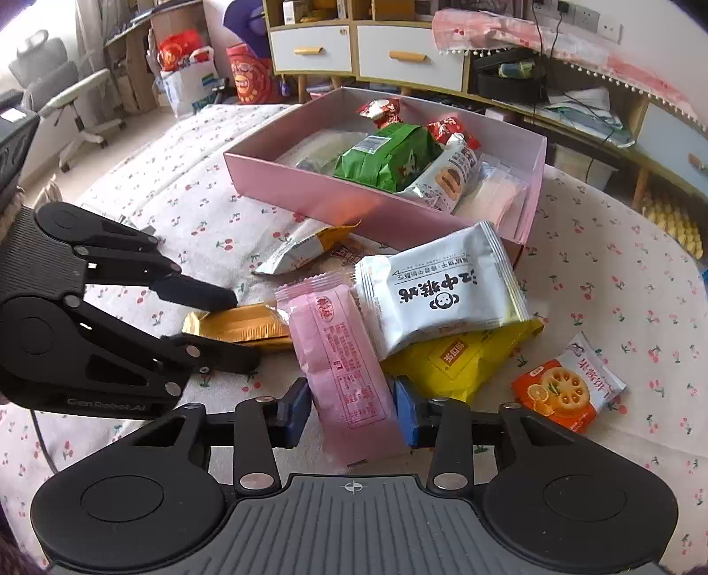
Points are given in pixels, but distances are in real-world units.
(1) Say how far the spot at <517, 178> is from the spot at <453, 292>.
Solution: 20.4 cm
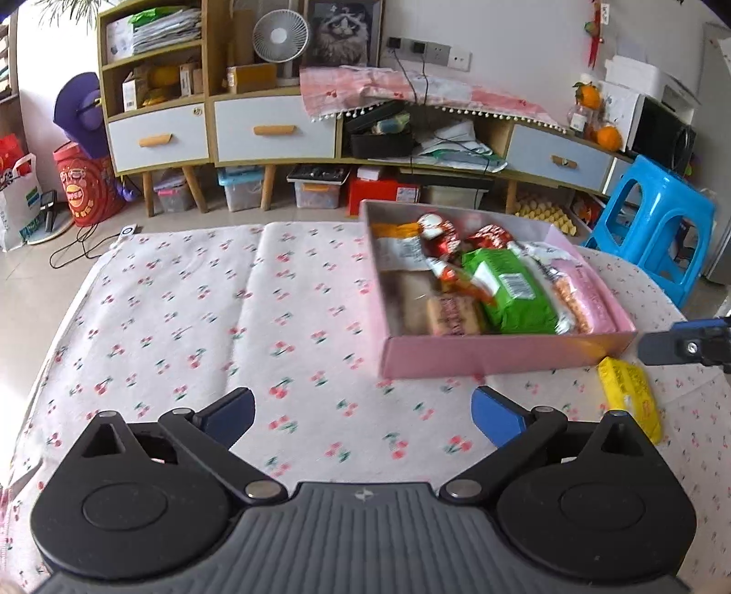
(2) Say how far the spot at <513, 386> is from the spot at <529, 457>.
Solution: 19.4 cm
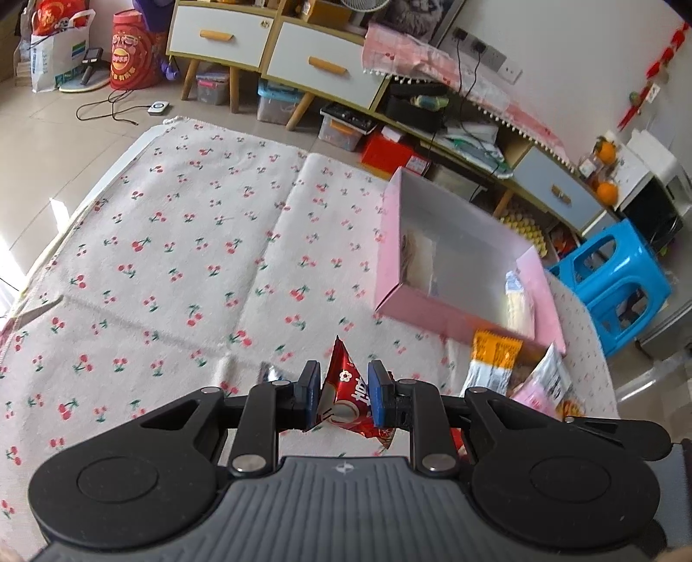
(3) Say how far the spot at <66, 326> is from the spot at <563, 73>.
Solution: 155.1 cm
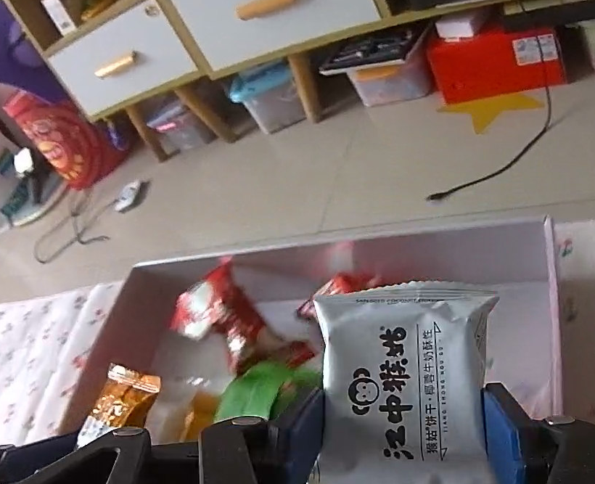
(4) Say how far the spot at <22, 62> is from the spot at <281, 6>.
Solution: 73.4 cm
